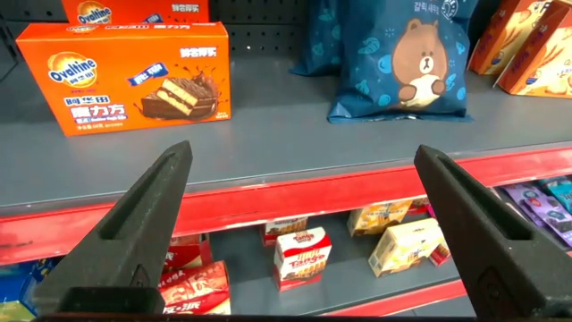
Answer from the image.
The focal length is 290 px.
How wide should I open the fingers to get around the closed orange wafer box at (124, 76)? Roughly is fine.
Approx. 11 cm

